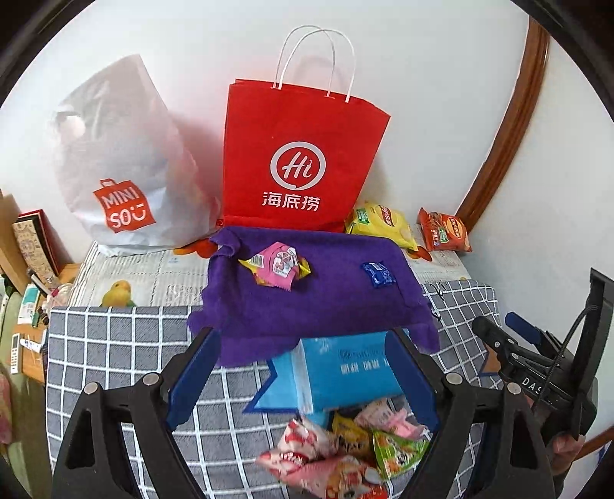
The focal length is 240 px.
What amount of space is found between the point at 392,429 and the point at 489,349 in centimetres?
31.5

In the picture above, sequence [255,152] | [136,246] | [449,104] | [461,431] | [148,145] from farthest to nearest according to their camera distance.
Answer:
1. [449,104]
2. [136,246]
3. [255,152]
4. [148,145]
5. [461,431]

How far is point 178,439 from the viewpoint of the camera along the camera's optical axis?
187 mm

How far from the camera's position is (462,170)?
20.27 inches

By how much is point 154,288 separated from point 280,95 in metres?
0.33

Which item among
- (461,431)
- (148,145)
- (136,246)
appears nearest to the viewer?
(461,431)

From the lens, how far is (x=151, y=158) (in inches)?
8.91

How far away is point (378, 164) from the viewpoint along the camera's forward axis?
0.48 metres

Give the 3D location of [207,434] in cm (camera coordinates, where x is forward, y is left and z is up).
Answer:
(20.2, 10.9, -19.1)

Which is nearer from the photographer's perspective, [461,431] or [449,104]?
[461,431]

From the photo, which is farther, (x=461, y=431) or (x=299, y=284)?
(x=299, y=284)

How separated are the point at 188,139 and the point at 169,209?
16.0 centimetres

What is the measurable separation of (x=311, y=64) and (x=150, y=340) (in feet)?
1.64

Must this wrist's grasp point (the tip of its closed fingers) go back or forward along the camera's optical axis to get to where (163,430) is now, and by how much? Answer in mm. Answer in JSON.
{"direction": "back", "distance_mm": 84}

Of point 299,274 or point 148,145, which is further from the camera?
point 299,274

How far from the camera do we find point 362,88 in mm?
343

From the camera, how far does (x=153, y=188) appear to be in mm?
259

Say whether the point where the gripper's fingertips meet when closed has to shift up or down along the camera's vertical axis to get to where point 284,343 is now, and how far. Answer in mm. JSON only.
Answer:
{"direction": "down", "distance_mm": 57}

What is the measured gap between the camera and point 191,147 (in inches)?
14.22

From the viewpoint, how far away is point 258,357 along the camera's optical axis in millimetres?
263

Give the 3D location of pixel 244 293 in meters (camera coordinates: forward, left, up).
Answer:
(0.341, 0.087, -0.039)

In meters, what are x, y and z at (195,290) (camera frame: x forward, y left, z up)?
(0.330, 0.163, -0.036)

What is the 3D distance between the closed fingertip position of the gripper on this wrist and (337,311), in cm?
23.3

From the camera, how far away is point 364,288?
398 mm

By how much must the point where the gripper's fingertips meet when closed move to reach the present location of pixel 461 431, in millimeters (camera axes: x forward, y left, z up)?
(-86, -46, -13)

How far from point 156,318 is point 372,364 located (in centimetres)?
28.5

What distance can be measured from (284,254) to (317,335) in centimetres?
12.2
